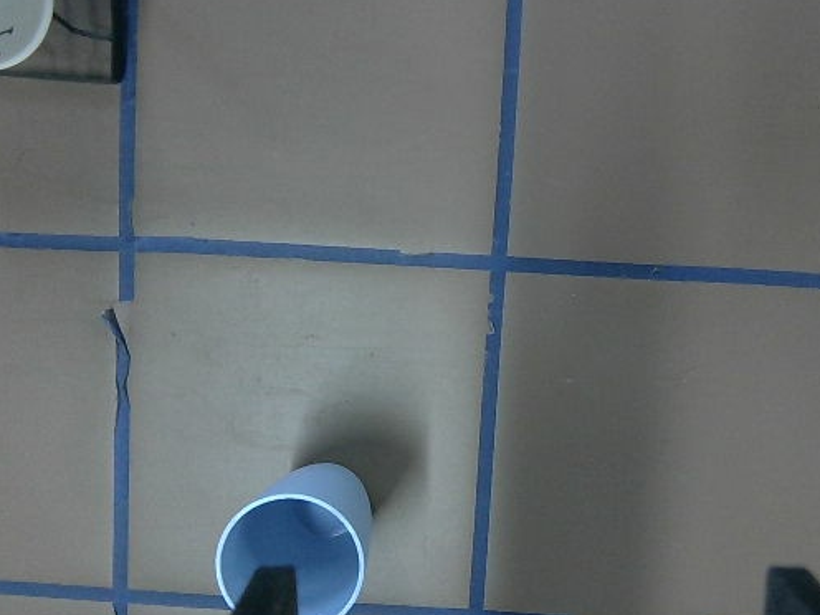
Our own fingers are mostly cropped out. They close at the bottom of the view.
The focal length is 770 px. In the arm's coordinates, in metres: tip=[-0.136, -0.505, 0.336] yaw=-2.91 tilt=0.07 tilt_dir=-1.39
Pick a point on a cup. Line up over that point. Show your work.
Cup: at (308, 523)
Where the gripper would land: (488, 373)
Offset right in the picture ≈ -0.122 m
Offset up in the picture ≈ -0.098 m
Picture right, in the arm's axes = (cos(yaw), sin(yaw)) = (cos(-2.91), sin(-2.91)) = (-0.973, -0.230)
Picture up, in the arm's axes = (-sin(yaw), cos(yaw)) = (0.230, -0.973)
Move = offset right × picture right + offset up × picture up = -0.122 × (-0.973, -0.230) + (-0.098) × (0.230, -0.973) = (0.096, 0.123) m
New position = tip + move = (-0.136, -0.505) + (0.096, 0.123) = (-0.040, -0.382) m
Distance to move = √(0.096² + 0.123²) = 0.156 m
Lined up to begin with (within 0.02 m)? 0.156 ≥ 0.02, so no
